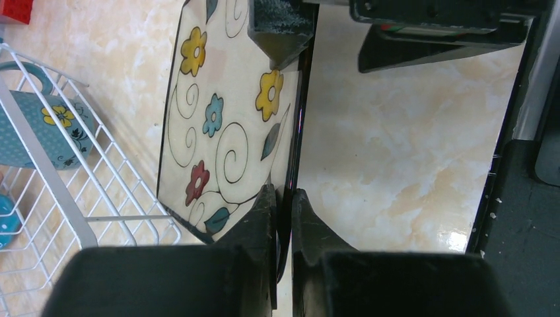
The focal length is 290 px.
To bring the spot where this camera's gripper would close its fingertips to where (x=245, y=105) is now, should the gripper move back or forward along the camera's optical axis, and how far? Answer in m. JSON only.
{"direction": "forward", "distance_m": 0.047}

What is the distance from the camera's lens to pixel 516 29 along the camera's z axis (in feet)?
0.33

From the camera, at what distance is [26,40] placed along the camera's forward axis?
0.44 metres

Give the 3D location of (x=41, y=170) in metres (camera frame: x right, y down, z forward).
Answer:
(-0.162, 0.008, 0.189)

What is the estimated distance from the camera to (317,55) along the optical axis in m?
0.23

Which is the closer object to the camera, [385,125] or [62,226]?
[385,125]

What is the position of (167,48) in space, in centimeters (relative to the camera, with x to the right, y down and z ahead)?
(-12.8, -12.0, 30.9)

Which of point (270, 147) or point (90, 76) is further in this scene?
point (90, 76)

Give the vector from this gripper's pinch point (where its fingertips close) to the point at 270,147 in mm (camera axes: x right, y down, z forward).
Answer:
(-8, -26, 15)

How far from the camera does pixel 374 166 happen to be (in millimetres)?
211

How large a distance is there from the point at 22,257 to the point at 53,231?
0.296 ft

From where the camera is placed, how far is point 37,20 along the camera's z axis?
0.43 meters

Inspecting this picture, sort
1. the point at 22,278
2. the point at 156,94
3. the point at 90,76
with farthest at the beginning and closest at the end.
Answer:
1. the point at 22,278
2. the point at 90,76
3. the point at 156,94

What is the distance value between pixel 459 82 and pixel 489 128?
0.04 m

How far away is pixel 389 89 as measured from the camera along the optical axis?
209 millimetres

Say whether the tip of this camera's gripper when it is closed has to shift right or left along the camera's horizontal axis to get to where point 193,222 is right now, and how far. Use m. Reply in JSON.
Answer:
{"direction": "left", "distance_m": 0.073}

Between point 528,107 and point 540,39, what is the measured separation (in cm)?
4.2

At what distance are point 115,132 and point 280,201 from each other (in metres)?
0.29

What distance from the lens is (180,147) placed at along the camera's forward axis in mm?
268

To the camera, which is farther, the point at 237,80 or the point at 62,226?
the point at 62,226

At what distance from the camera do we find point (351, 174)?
0.22 metres

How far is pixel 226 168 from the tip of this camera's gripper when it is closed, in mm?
73

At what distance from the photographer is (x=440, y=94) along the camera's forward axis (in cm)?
19.5

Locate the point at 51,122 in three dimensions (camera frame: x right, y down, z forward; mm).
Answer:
(-228, -35, 276)

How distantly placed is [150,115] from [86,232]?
0.567 ft

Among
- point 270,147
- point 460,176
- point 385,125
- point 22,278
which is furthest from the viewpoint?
point 22,278

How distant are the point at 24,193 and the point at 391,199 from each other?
0.51 metres
